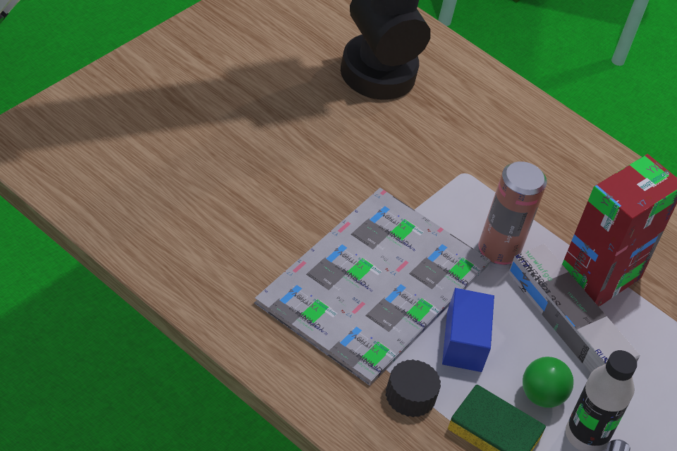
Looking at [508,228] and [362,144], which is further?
[362,144]

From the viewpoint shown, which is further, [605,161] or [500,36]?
[500,36]

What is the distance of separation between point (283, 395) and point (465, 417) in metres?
0.199

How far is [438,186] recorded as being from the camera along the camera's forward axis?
1835mm

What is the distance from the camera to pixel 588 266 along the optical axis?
169.7cm

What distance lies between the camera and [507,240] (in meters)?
1.722

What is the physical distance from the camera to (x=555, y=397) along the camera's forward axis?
62.61 inches

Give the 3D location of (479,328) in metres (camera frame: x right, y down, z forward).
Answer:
(0.159, 0.116, 1.628)

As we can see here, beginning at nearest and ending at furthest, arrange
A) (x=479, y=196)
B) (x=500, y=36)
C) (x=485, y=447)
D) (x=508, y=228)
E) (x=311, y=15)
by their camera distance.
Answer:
(x=485, y=447) → (x=508, y=228) → (x=479, y=196) → (x=311, y=15) → (x=500, y=36)

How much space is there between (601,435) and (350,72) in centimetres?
61.3

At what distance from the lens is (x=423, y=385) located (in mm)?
1584

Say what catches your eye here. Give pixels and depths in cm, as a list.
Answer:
- book (372, 285): 169.5 cm
- can (512, 212): 168.7 cm

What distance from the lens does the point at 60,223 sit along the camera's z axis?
5.576 feet

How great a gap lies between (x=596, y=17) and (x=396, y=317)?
1690 millimetres

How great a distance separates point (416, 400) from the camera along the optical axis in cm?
157.0

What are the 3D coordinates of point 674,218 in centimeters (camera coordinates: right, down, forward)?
(43.2, -1.0, 186.0)

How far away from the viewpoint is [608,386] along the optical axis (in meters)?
1.518

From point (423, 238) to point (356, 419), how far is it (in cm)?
27.8
